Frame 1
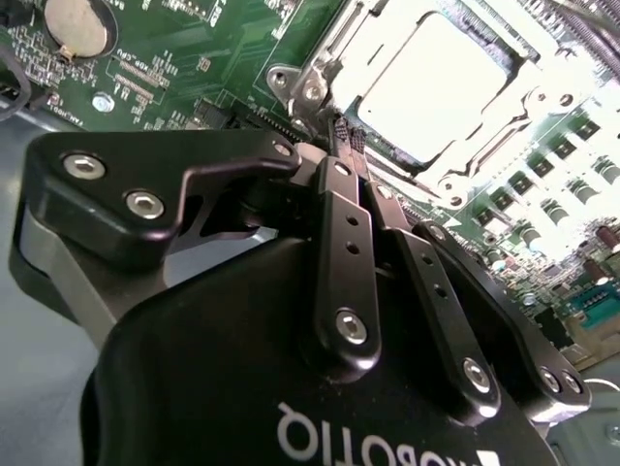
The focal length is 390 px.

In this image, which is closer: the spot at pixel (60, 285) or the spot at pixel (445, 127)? In the depth comparison of the spot at pixel (60, 285) and the spot at pixel (445, 127), the closer one is the spot at pixel (60, 285).
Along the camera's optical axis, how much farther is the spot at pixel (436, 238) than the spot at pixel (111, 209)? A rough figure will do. The spot at pixel (436, 238) is more remote from the camera than the spot at pixel (111, 209) by 5 cm.
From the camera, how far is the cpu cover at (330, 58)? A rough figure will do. The cpu cover at (330, 58) sits 13 cm from the camera.
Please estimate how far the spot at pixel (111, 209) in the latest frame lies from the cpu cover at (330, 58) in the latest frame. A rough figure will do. The 3D distance between the spot at pixel (111, 209) in the latest frame and the cpu cover at (330, 58) in the latest frame comes to 9 cm.
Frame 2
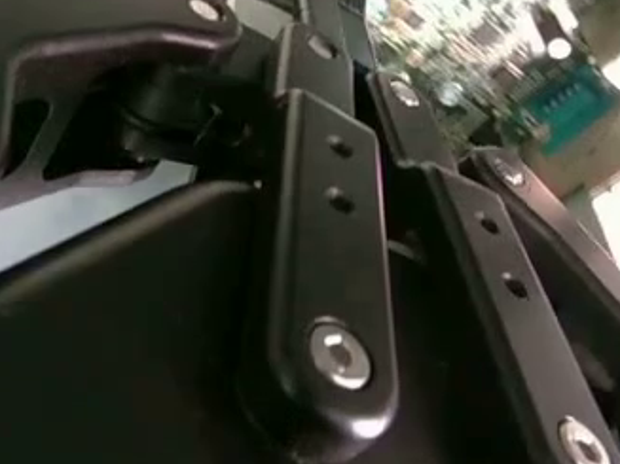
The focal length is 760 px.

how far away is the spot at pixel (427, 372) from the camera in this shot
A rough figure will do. Relative to the camera, the spot at pixel (427, 372) sits at a depth of 9 cm.
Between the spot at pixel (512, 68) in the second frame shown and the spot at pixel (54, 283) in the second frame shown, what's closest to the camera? Of the spot at pixel (512, 68) in the second frame shown and the spot at pixel (54, 283) in the second frame shown, nearest the camera position is the spot at pixel (54, 283) in the second frame shown.
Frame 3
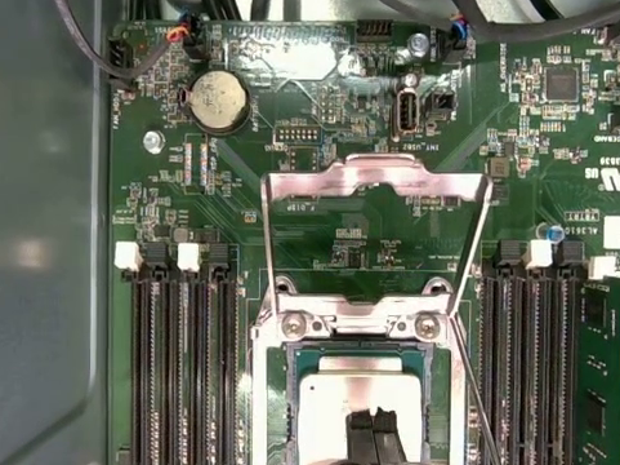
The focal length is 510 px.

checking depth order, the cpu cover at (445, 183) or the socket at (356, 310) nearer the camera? Between the cpu cover at (445, 183) and the socket at (356, 310), the one that comes first in depth is the cpu cover.
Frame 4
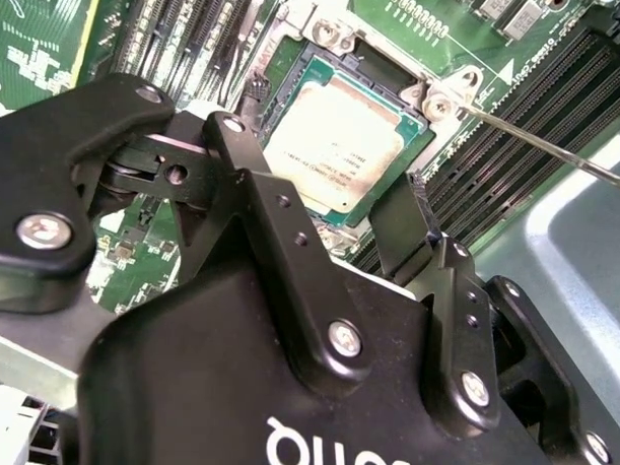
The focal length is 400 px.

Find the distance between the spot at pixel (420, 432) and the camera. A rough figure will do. Measured from the camera, the spot at pixel (420, 432) is 7 cm away.
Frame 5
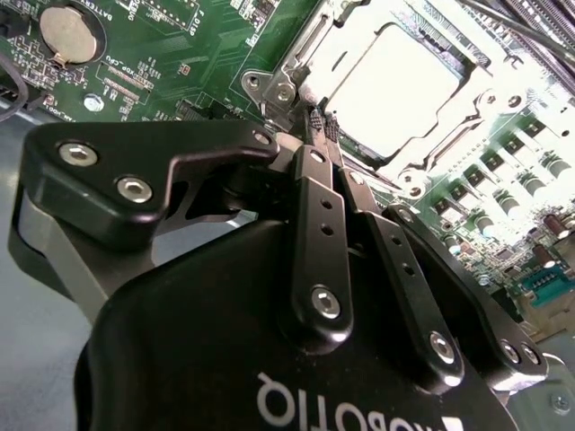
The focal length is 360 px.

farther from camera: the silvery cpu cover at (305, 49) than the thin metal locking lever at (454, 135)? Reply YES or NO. NO
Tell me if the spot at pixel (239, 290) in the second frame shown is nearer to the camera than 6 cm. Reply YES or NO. NO
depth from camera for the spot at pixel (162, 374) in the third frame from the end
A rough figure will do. The spot at pixel (162, 374) in the third frame from the end appears at a camera distance of 18 cm.
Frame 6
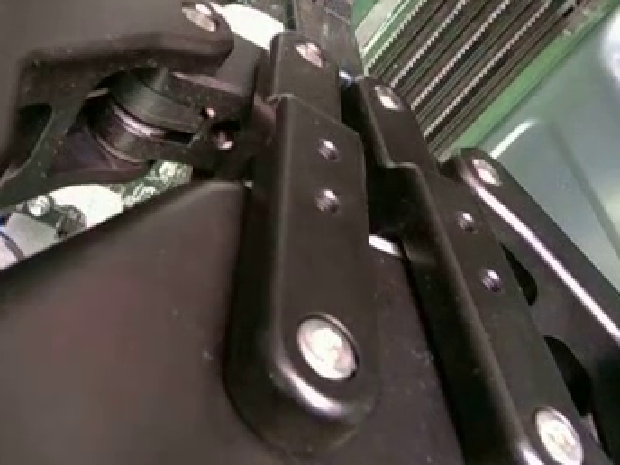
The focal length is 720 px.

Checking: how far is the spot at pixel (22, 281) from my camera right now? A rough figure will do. The camera is separated from the spot at pixel (22, 281) by 7 cm.
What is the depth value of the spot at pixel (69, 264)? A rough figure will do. The camera sees the spot at pixel (69, 264) at a depth of 7 cm.
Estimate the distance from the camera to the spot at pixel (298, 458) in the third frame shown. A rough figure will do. Seen from the camera, the spot at pixel (298, 458) in the third frame shown lies at a depth of 17 cm.
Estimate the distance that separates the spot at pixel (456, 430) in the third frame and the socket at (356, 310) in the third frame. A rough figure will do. From the spot at pixel (456, 430) in the third frame to the socket at (356, 310) in the third frame it is 6 cm.
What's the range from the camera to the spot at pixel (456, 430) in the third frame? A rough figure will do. From the lens, the spot at pixel (456, 430) in the third frame is about 18 cm away.
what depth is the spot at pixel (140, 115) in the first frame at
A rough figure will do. The camera is separated from the spot at pixel (140, 115) in the first frame by 15 cm.
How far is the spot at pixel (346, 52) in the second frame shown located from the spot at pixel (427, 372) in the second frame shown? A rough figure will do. The Euclidean distance from the spot at pixel (346, 52) in the second frame shown to the spot at pixel (427, 372) in the second frame shown measures 7 cm.
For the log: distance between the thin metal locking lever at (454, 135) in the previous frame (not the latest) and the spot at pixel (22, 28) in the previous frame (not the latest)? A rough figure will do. The segment joining the thin metal locking lever at (454, 135) in the previous frame (not the latest) and the spot at pixel (22, 28) in the previous frame (not the latest) has a length of 18 cm.
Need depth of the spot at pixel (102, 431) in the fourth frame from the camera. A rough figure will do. The spot at pixel (102, 431) in the fourth frame is at a depth of 5 cm.
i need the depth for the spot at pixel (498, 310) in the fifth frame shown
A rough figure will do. The camera's distance to the spot at pixel (498, 310) in the fifth frame shown comes out to 10 cm.
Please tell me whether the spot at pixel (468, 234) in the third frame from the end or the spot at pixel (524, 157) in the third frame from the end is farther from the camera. Of the pair the spot at pixel (468, 234) in the third frame from the end and the spot at pixel (524, 157) in the third frame from the end, the one farther out is the spot at pixel (468, 234) in the third frame from the end.
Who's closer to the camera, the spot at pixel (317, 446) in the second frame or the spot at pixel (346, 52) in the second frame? Comparing how far the spot at pixel (317, 446) in the second frame and the spot at pixel (346, 52) in the second frame are from the camera, the nearer is the spot at pixel (317, 446) in the second frame.
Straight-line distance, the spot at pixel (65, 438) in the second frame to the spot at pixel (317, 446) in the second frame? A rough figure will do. A string stretched from the spot at pixel (65, 438) in the second frame to the spot at pixel (317, 446) in the second frame would measure 2 cm.
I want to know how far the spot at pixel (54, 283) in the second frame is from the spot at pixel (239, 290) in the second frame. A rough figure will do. The straight-line distance between the spot at pixel (54, 283) in the second frame and the spot at pixel (239, 290) in the second frame is 2 cm.
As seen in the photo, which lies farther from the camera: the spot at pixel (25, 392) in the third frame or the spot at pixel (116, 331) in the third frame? Out of the spot at pixel (25, 392) in the third frame and the spot at pixel (116, 331) in the third frame, the one further from the camera is the spot at pixel (116, 331) in the third frame.
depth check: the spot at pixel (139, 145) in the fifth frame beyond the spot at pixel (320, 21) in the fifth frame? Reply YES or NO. NO
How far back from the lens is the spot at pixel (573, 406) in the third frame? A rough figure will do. The spot at pixel (573, 406) in the third frame lies at roughly 18 cm from the camera.
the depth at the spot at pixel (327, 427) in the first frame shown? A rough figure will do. The distance between the lens and the spot at pixel (327, 427) in the first frame shown is 6 cm.
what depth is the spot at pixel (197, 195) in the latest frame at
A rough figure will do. From the lens, the spot at pixel (197, 195) in the latest frame is about 9 cm away.
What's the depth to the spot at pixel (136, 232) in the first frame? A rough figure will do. In camera coordinates, the spot at pixel (136, 232) in the first frame has a depth of 7 cm.
